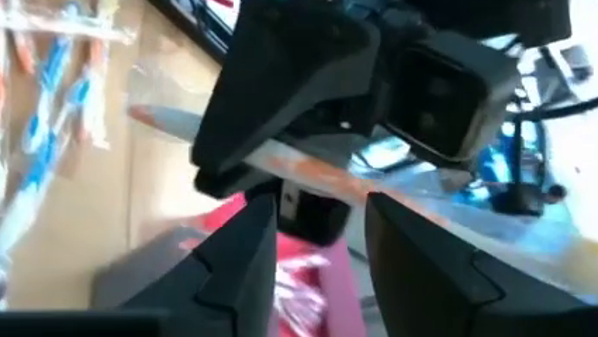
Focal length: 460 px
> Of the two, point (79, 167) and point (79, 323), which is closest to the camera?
Point (79, 323).
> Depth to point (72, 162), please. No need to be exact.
Approximately 14 inches.
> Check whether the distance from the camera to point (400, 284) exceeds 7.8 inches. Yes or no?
No.
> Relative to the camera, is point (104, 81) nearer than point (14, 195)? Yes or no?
No.
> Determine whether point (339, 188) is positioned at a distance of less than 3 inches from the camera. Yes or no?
No.
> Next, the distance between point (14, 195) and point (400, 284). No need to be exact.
Approximately 12 inches.
